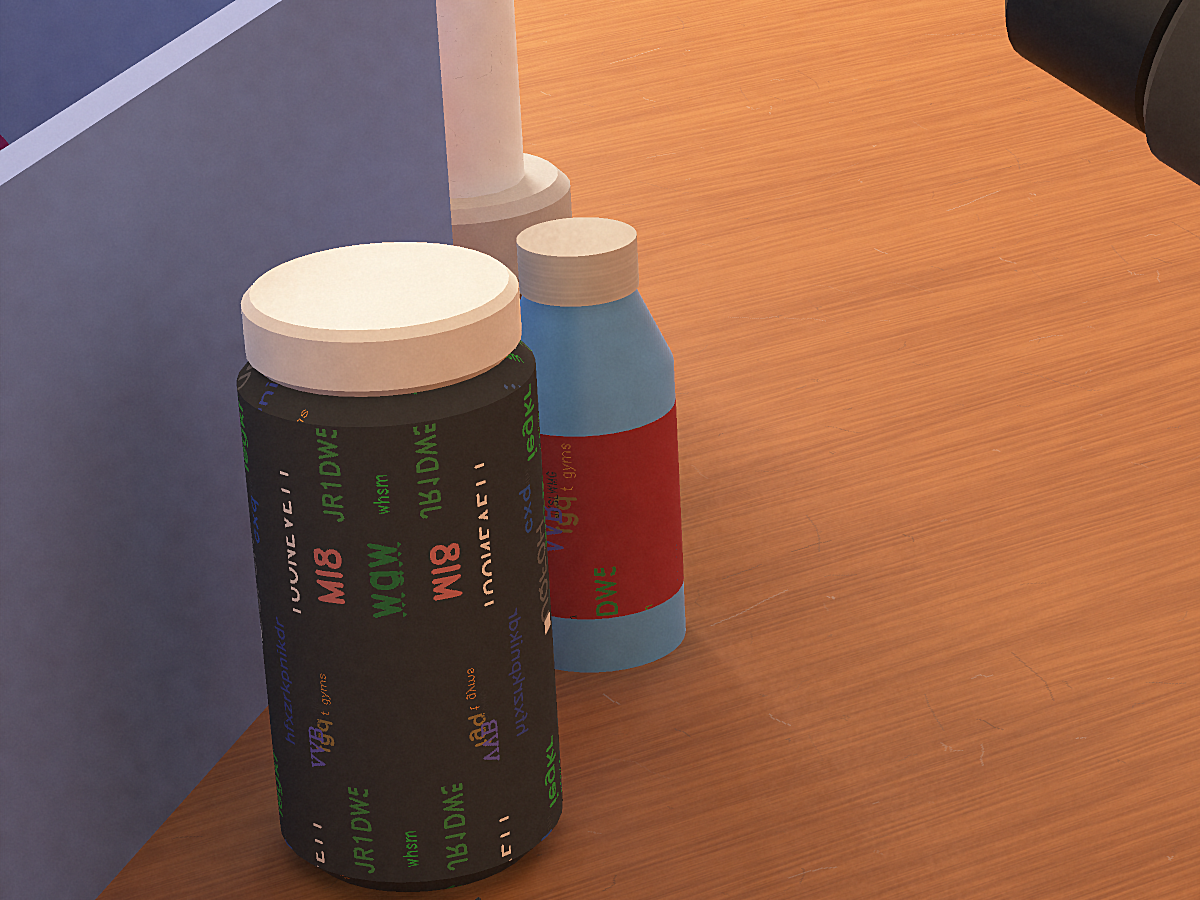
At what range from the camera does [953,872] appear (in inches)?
29.04

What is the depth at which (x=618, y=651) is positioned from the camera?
83.8 cm

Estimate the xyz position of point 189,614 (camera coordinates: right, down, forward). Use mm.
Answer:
(-97, 39, 783)

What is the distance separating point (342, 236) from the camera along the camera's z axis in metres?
0.855

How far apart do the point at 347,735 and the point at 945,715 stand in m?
0.164

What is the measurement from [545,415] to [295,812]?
128 millimetres

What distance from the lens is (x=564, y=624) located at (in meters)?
0.836

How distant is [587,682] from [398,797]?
0.118 metres

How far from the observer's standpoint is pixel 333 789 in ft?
2.395

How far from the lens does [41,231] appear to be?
2.288 feet

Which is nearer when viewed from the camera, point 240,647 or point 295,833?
point 295,833

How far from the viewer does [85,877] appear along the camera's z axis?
2.428 feet

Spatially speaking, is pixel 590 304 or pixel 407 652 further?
pixel 590 304

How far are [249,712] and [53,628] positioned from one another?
0.369ft

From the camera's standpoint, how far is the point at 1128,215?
1.150 meters

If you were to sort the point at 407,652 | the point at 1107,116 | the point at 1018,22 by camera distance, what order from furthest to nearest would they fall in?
the point at 1107,116 → the point at 1018,22 → the point at 407,652

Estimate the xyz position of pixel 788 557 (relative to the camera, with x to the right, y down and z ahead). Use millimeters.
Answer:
(51, 29, 899)

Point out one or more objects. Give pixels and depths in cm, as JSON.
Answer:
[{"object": "jar", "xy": [401, 563], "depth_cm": 70.4}]
